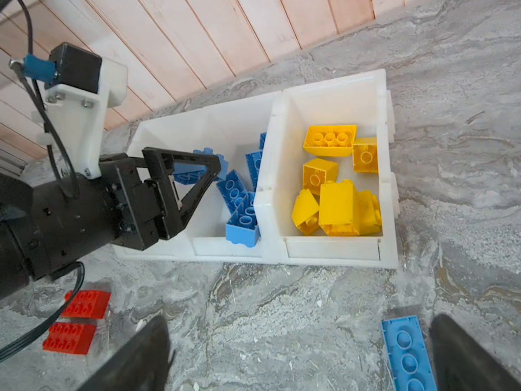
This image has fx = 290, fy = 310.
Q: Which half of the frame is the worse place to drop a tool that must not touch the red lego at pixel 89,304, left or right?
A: left
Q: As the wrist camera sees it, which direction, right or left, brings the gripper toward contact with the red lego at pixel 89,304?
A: left
